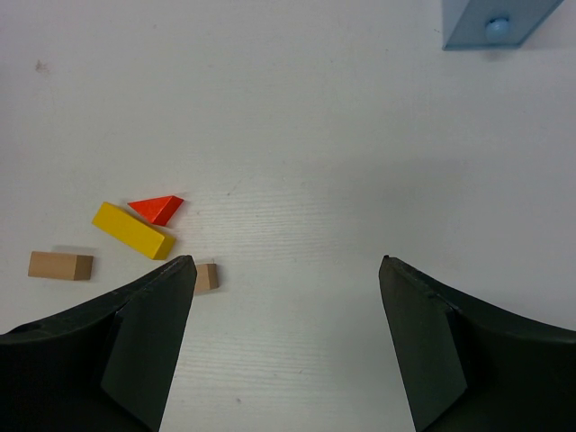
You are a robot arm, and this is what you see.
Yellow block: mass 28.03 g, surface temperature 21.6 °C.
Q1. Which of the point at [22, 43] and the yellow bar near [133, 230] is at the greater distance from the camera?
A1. The point at [22, 43]

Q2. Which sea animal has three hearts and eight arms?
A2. An octopus

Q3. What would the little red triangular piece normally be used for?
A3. It looks like a toy building block, normally used for stacking and building small structures.

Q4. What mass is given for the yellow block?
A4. The yellow block's mass is given as 28.03 g.

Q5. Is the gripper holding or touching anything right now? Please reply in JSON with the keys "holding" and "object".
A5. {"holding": false, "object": null}

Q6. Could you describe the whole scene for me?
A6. The view looks down on a pale, whitish surface with two dark gripper fingers reaching in from the bottom corners. On the left are a few small block-like pieces: a red triangular one, a yellow rectangular one and two tan ones. Part of a blue-grey object with a rounded bump shows at the top right, and the rest of the surface is mostly empty.

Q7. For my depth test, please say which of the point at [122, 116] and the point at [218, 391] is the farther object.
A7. The point at [122, 116]

